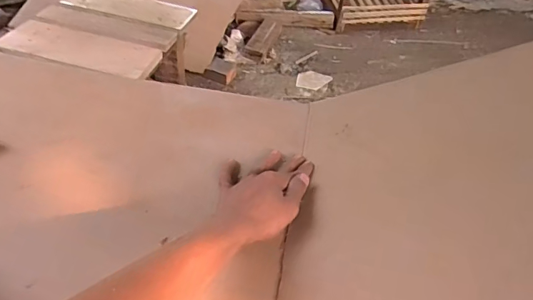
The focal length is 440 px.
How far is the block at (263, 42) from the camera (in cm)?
128.6
